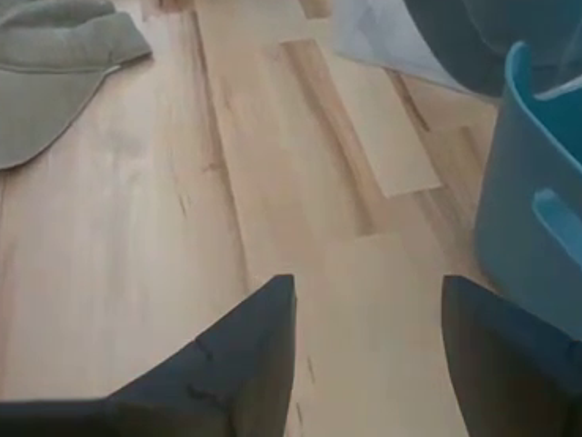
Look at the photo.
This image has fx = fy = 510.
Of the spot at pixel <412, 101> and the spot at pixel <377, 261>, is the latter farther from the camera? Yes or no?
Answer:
No
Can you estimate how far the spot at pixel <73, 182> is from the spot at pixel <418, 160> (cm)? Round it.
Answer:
23 cm
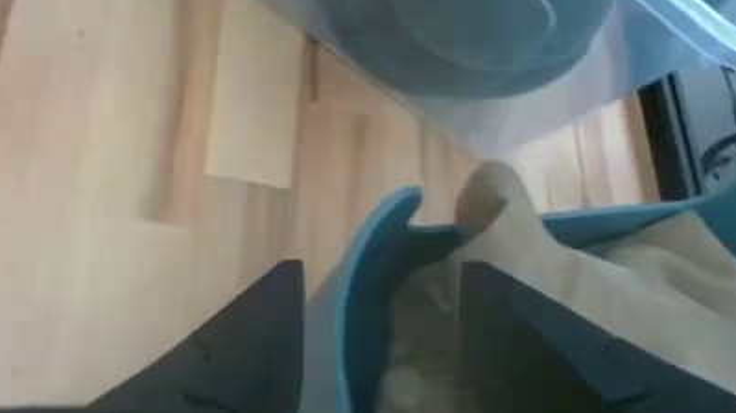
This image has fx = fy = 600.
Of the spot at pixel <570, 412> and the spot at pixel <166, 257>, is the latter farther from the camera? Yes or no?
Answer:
Yes
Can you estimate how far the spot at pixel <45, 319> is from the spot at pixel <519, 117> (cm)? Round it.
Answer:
24 cm
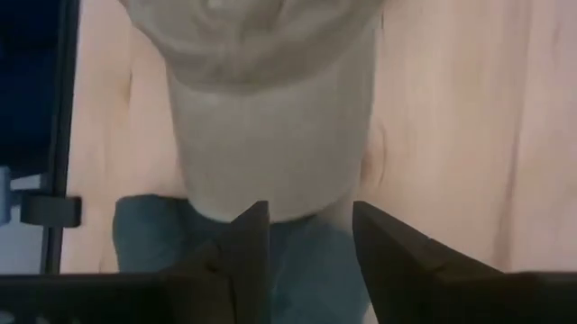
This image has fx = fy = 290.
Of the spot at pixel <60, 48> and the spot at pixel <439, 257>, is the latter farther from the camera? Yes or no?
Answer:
No
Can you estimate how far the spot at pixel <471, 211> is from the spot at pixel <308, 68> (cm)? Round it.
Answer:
14 cm
